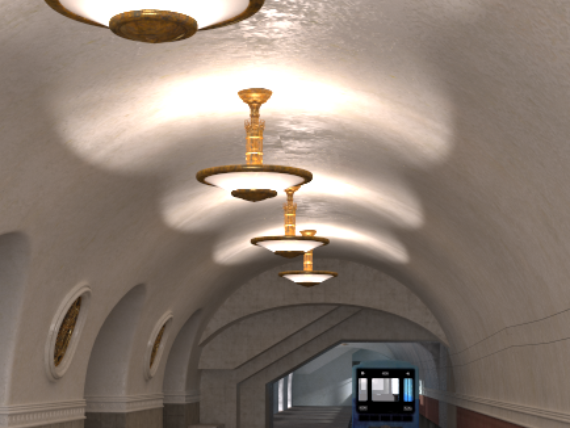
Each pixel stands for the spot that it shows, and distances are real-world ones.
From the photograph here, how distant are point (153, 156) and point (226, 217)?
4944 mm

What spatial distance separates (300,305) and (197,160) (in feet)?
41.1

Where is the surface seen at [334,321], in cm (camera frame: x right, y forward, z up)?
(109, 2584, -238)

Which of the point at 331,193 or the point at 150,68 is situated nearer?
the point at 150,68

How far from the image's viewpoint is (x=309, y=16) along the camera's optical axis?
7.94 meters

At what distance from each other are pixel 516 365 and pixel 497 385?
2.51 m

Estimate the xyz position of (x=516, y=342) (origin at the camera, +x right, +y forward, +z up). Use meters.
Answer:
(2.76, 13.98, -1.53)

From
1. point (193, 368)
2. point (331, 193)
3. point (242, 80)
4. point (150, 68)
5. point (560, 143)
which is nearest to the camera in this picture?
point (560, 143)

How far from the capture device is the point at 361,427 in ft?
124

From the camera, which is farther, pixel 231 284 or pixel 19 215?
pixel 231 284

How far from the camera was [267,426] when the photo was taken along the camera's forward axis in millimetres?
27060

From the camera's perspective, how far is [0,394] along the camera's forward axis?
1181cm

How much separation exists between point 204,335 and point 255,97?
14770mm

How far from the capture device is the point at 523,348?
13.6 m

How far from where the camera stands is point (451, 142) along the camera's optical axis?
9864mm

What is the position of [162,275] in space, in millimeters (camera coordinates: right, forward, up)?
(-1823, 17192, -907)

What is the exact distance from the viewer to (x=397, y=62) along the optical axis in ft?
27.6

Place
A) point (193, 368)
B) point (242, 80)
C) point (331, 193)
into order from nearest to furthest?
1. point (242, 80)
2. point (331, 193)
3. point (193, 368)

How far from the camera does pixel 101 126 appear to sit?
32.5 feet

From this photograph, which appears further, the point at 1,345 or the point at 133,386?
the point at 133,386

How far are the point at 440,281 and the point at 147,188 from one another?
7.31 m

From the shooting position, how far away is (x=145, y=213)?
13613 millimetres

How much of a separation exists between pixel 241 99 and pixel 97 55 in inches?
83.7
